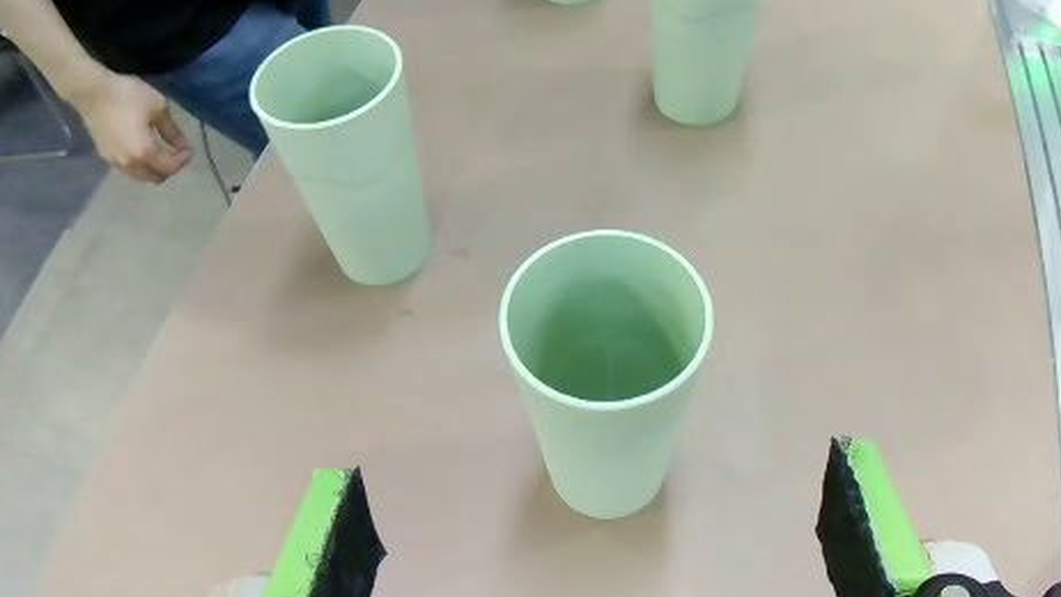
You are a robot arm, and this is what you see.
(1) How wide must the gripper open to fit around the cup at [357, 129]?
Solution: 7.6 centimetres
